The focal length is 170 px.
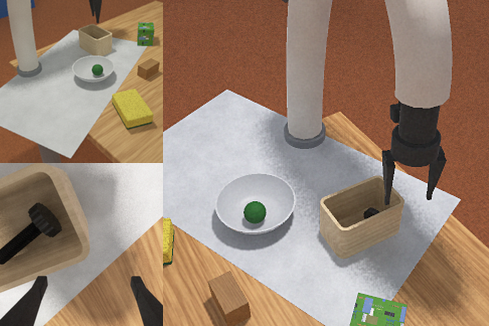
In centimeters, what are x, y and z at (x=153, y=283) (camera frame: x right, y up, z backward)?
(10.5, -5.8, -24.1)

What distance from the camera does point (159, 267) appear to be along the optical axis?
0.756ft

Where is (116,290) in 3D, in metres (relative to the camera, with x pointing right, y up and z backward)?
(0.053, -0.068, -0.245)

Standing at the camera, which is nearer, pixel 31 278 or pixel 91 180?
pixel 31 278

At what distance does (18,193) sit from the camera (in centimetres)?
19.2

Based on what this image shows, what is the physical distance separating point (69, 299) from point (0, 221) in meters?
0.141

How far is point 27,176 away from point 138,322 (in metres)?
0.265

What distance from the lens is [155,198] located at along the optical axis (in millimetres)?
194

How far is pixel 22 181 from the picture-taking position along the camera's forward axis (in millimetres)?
134

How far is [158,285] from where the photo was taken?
0.793 ft

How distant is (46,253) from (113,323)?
173mm

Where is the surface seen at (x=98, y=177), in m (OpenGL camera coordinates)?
(0.019, 0.075, -0.187)

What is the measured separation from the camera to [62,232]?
0.684ft

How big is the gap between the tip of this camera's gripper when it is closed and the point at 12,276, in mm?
77

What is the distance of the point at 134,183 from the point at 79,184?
0.206ft

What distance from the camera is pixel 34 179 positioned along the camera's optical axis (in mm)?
151

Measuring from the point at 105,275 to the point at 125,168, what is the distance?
14.0cm

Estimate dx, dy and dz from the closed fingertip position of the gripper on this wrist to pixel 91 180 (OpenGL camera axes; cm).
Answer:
(0.6, 10.0, -6.2)

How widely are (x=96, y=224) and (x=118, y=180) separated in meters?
0.057

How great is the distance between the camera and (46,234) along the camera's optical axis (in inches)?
6.78

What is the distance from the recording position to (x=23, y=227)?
8.14 inches
